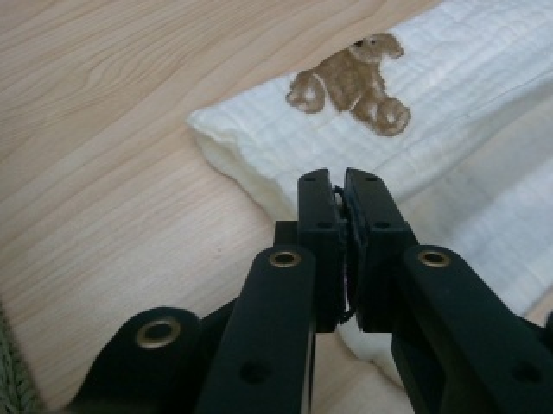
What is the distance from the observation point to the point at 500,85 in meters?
0.184

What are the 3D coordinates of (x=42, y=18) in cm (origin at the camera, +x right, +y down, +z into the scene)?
(-13.7, -11.2, 23.4)

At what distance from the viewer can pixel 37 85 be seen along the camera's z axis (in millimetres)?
207

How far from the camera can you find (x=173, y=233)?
160 mm

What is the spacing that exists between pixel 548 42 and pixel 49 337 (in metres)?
0.283

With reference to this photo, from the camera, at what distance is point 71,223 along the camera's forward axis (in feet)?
0.545

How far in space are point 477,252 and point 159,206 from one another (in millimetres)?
135

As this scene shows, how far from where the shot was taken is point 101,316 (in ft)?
0.481

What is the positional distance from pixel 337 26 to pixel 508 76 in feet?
0.324

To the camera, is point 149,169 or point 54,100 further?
point 54,100

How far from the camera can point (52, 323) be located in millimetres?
147

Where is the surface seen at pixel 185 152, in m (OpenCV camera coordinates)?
(-0.042, -0.025, 0.180)

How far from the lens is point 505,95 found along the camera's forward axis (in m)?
0.177

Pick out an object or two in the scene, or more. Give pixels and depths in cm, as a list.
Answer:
- cloth (505, 130): 17.3 cm

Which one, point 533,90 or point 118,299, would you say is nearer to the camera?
point 118,299

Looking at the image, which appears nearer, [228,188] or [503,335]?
[503,335]

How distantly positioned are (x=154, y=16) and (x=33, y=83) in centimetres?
7.6

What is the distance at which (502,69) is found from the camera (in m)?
0.191
